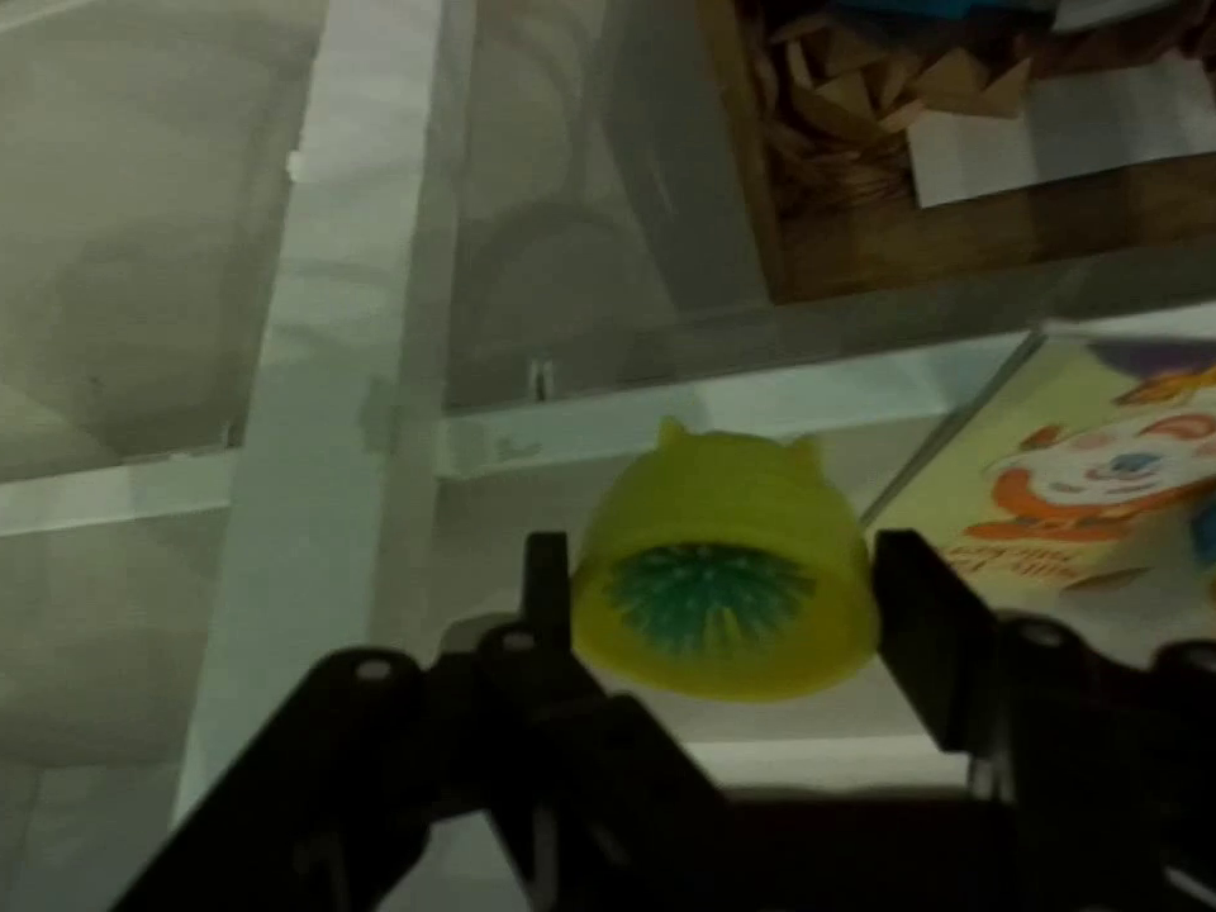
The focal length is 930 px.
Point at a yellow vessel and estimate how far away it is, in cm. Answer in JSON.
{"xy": [720, 506], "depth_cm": 15.7}
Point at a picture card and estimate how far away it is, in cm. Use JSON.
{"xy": [1122, 462], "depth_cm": 23.2}
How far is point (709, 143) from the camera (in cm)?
51.6
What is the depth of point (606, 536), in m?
0.165
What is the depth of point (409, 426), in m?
0.240
